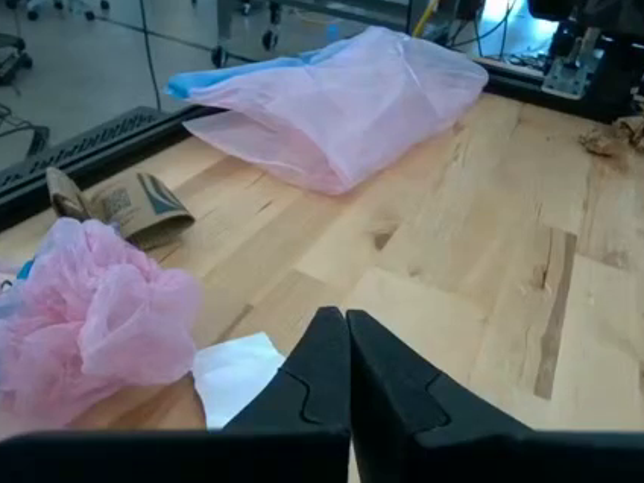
the surface at column 535, row 316 vs the surface at column 22, row 287 closest ... The surface at column 22, row 287.
est. distance the surface at column 544, row 119 to the surface at column 266, row 322 ... 49.0 centimetres.
camera depth of the surface at column 544, row 119 ... 61.7 centimetres.
camera-to-surface at column 17, row 49 distance ... 272.9 centimetres.
camera depth of the surface at column 32, row 14 ... 337.9 centimetres.
true distance the surface at column 22, row 287 to the surface at column 535, row 316 ... 29.5 centimetres.
